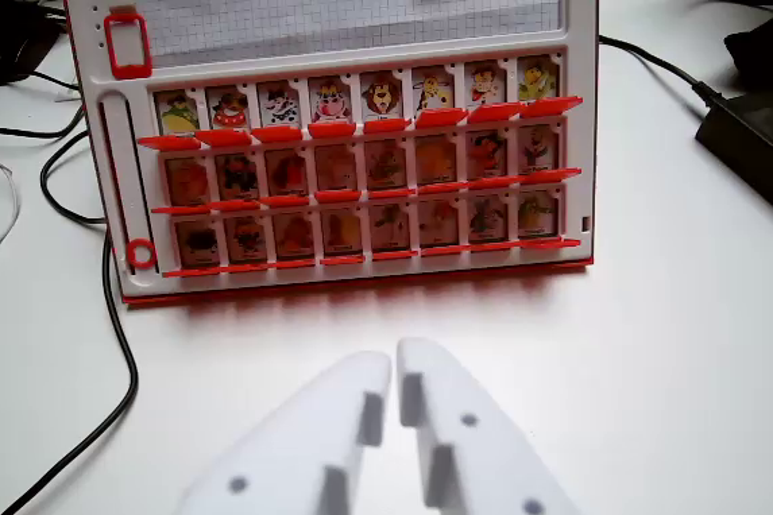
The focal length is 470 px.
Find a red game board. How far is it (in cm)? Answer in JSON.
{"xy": [348, 277], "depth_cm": 30.4}
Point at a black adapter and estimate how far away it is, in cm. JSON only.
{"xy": [735, 115], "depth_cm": 33.7}
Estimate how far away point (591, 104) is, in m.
0.278
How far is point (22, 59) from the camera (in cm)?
47.6
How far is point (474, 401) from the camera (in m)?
0.082
